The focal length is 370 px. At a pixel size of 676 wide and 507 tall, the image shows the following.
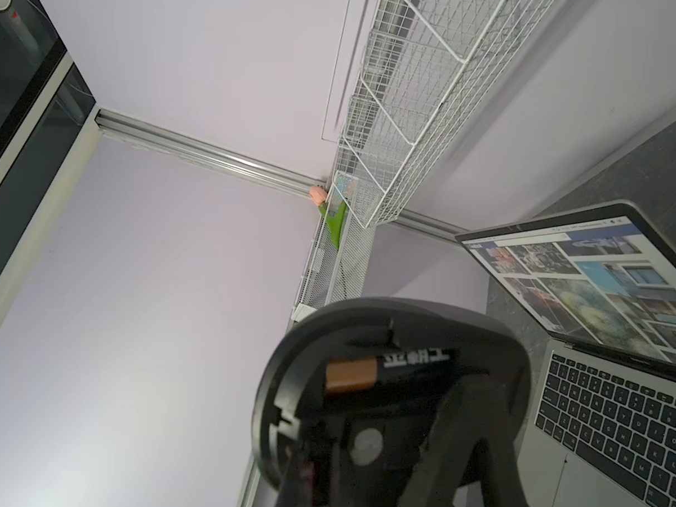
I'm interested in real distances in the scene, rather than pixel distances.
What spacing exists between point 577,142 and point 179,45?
65.6cm

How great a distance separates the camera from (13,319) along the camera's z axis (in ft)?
2.332

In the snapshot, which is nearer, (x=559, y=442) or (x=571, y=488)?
(x=571, y=488)

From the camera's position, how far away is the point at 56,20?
64.7cm

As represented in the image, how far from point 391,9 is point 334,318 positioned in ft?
1.520

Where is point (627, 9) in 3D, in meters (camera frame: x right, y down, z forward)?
(0.311, -0.246, 0.429)

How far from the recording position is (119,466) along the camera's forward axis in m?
0.662

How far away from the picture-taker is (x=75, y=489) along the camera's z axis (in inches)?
25.19

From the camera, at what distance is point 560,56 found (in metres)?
0.492

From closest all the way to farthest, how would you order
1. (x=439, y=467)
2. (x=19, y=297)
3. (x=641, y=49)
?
(x=439, y=467), (x=641, y=49), (x=19, y=297)

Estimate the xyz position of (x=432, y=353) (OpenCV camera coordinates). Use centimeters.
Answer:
(2.7, 2.7, 10.8)

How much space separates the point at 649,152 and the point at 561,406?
0.330 metres

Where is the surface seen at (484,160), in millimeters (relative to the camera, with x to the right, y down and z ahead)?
(257, -154, 688)

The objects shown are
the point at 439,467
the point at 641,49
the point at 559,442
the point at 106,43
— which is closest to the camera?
the point at 439,467

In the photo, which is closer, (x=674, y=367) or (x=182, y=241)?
(x=674, y=367)

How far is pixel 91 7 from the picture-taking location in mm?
598

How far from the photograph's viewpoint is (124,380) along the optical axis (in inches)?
28.00

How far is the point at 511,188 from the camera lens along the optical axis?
2.414 ft

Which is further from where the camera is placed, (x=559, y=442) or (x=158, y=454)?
(x=158, y=454)

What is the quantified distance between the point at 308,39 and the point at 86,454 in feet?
2.542

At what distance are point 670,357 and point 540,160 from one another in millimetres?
366

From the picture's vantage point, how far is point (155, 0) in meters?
0.555

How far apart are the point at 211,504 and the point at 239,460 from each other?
0.082 m
